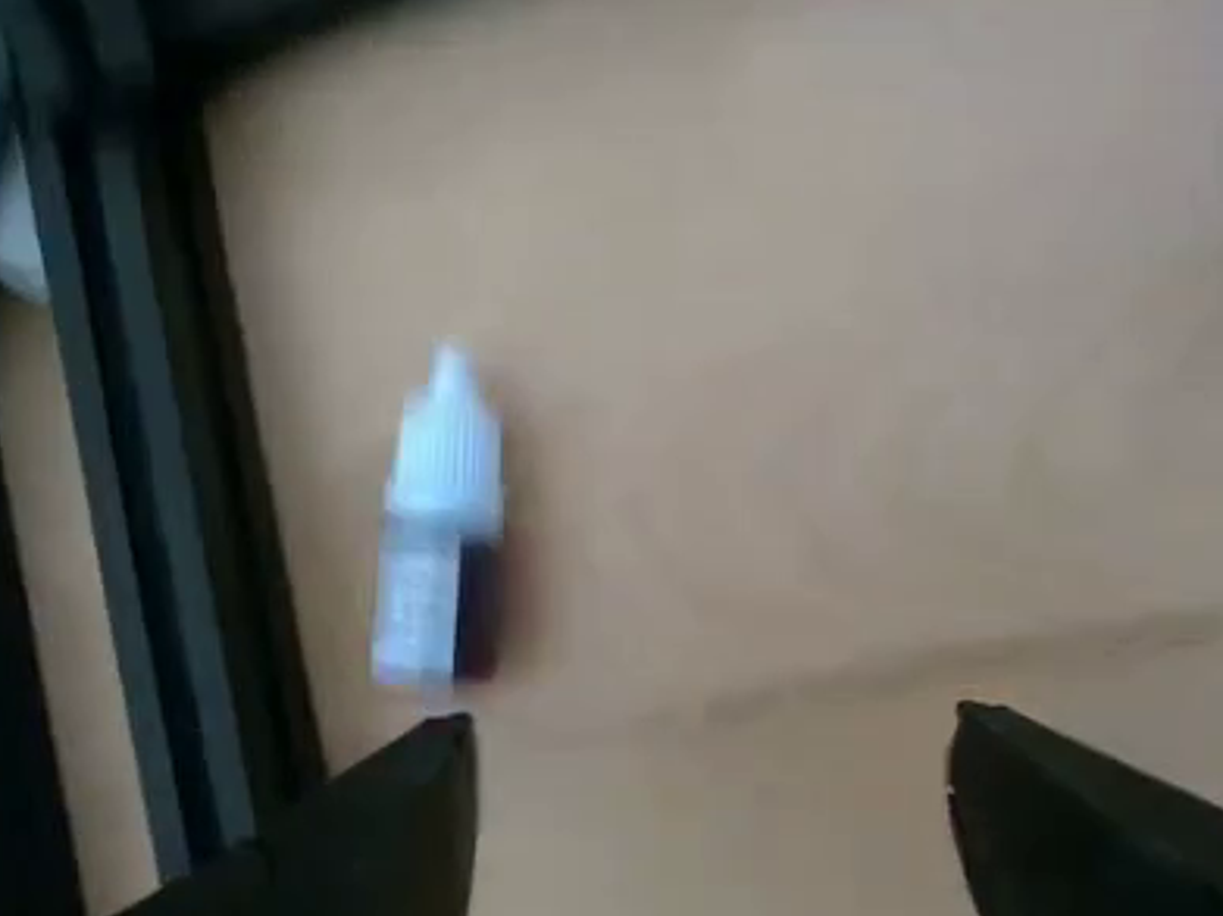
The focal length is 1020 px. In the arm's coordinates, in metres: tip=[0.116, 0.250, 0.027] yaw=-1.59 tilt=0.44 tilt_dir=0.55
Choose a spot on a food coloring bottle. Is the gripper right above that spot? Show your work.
Food coloring bottle: at (439, 548)
Spot straight below the gripper: (750, 692)
Error right in the image ≈ -0.043 m
Error up in the image ≈ 0.021 m
Image right, in the arm's axes = (cos(yaw), sin(yaw)) = (cos(-1.59), sin(-1.59)) = (-0.019, -1.000)
Image up, in the arm's axes = (-sin(yaw), cos(yaw)) = (1.000, -0.019)
Move = error right · image right + error up · image up = -0.043 · (-0.019, -1.000) + 0.021 · (1.000, -0.019) = (0.022, 0.043) m
Goal = tip + move = (0.116, 0.250) + (0.022, 0.043) = (0.138, 0.293) m
Length of the move = √(0.022² + 0.043²) = 0.048 m
Lined up (within 0.02 m)? 0.048 ≥ 0.02, so no
